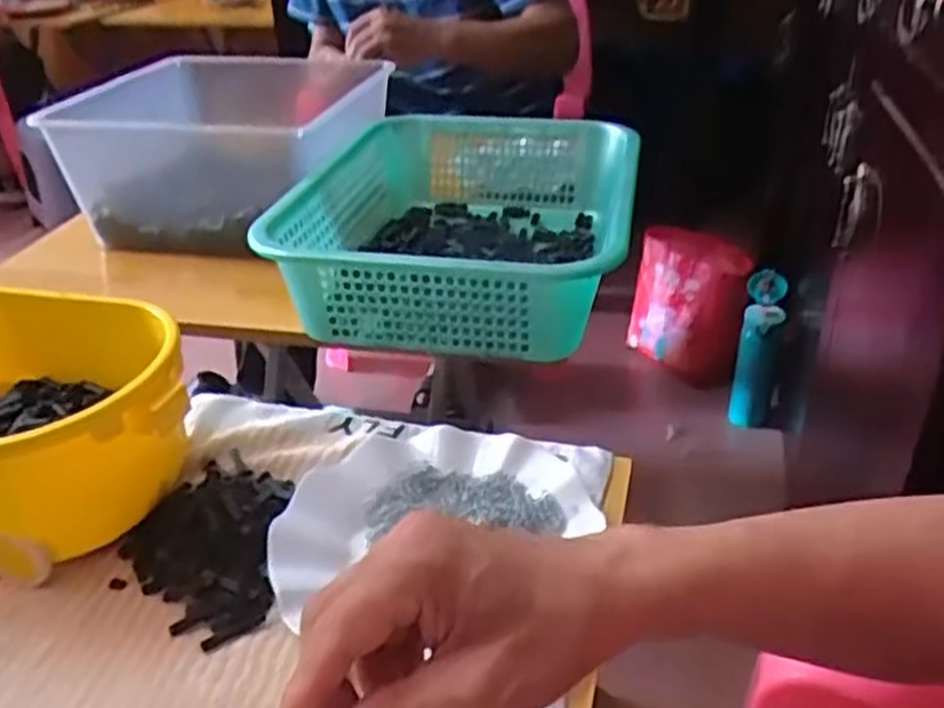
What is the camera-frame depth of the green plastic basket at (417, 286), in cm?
80.4
